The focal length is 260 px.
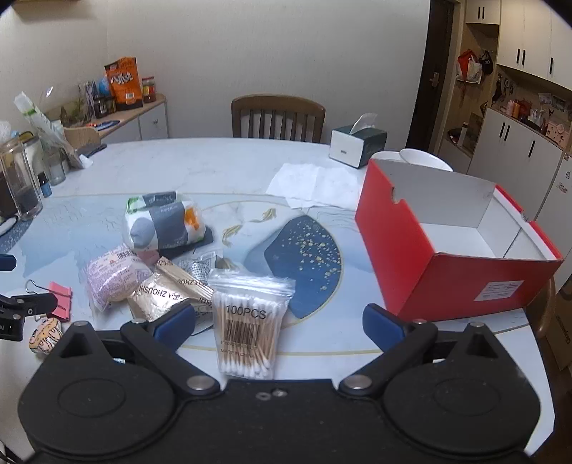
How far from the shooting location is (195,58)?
99.7 cm

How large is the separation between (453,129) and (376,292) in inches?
120.02

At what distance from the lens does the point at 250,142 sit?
2.171 ft

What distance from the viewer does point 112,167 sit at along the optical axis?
53.9cm

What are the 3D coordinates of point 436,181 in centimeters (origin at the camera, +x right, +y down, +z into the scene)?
(25.3, -10.1, 37.2)

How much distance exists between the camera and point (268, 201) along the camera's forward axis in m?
0.441

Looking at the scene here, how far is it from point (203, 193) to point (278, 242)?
181 mm

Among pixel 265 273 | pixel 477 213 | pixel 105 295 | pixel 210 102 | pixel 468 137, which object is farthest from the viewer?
pixel 468 137

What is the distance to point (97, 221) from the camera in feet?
1.240

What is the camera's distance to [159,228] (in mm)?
293

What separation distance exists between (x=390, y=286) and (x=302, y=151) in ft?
1.471

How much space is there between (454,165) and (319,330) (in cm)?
293.8

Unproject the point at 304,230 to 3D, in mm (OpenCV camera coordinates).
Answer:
(35, -18, 389)

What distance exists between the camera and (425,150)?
2804 mm

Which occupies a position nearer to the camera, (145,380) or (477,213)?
(145,380)

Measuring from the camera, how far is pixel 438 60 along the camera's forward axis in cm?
204.9

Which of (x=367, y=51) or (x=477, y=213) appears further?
(x=367, y=51)
